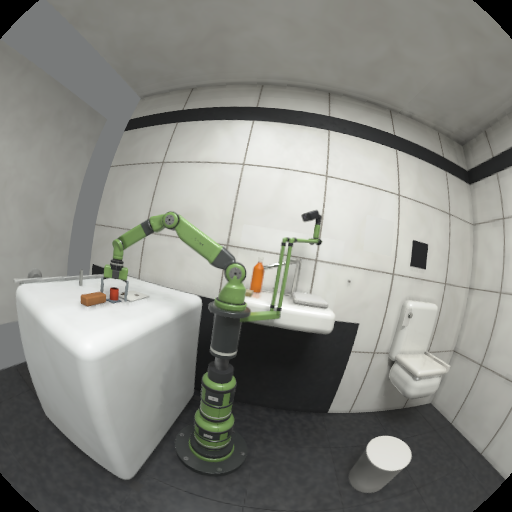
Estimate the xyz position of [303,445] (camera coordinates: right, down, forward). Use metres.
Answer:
(0.308, 1.229, 0.876)

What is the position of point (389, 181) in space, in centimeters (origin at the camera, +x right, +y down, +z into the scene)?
(101.3, -56.5, 123.0)

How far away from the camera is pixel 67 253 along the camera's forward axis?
179.3cm

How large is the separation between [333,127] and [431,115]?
3.512ft

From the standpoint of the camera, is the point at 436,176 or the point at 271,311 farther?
the point at 436,176

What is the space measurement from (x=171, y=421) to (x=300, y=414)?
961 millimetres

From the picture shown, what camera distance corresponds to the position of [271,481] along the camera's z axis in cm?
58.0

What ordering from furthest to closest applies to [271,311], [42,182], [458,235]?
[42,182] > [458,235] > [271,311]

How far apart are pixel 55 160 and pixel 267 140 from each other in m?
2.389

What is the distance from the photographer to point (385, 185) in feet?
4.049

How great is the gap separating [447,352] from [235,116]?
9.223 ft

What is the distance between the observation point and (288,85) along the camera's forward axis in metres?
1.329

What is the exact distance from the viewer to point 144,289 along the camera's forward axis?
1070mm

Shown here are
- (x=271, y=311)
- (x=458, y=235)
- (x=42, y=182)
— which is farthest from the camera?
(x=42, y=182)

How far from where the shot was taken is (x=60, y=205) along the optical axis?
1560 mm

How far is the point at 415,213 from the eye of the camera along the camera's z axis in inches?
47.18

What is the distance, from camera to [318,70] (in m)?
1.073

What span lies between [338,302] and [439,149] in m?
1.781

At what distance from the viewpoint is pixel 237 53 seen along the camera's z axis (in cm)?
101.2

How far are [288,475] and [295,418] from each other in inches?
21.81

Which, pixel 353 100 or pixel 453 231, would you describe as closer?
pixel 453 231

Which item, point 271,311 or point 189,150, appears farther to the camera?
point 189,150

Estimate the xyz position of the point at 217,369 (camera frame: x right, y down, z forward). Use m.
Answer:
(-0.163, 0.481, 0.754)
